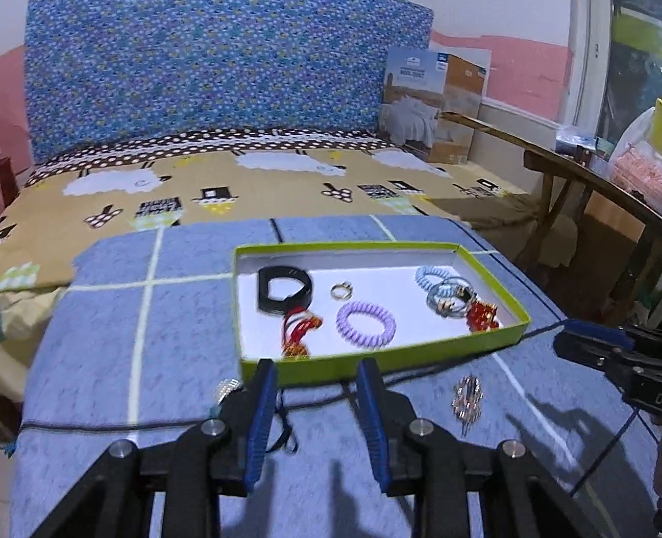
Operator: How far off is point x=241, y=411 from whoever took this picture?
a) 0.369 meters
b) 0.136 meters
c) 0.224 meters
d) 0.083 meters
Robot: d
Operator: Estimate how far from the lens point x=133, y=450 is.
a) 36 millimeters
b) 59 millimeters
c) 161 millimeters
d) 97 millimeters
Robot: b
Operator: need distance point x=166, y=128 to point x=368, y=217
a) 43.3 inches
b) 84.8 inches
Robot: a
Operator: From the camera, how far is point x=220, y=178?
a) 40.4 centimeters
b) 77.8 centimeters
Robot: b
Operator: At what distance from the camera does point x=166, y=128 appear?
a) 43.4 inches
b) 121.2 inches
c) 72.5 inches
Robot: a
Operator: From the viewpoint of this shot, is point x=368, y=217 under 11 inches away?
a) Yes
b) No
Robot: b
